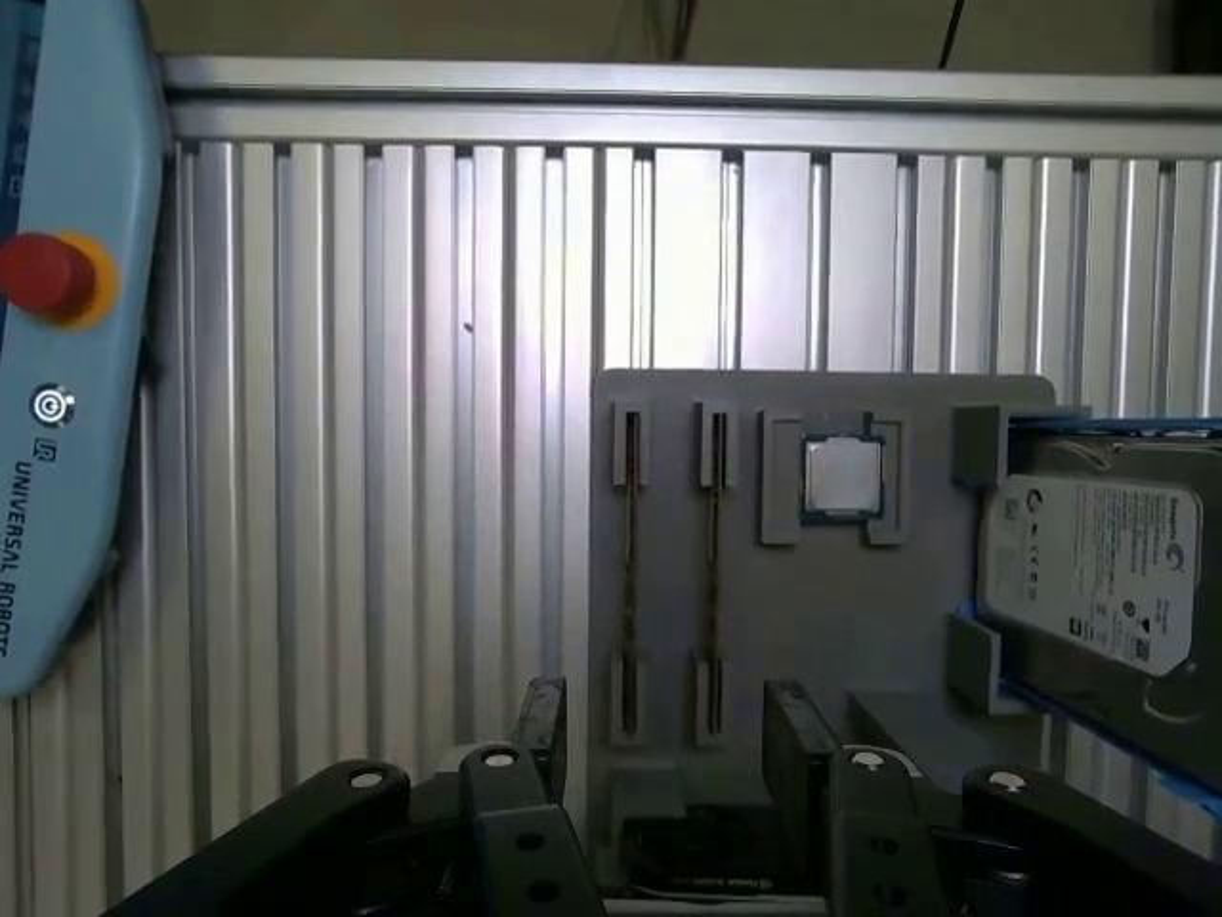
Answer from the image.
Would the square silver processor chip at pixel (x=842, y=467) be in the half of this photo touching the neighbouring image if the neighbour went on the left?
no
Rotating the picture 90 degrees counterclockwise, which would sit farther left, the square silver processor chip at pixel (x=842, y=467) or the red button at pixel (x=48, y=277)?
the red button
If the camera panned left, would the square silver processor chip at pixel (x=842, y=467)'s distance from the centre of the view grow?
yes
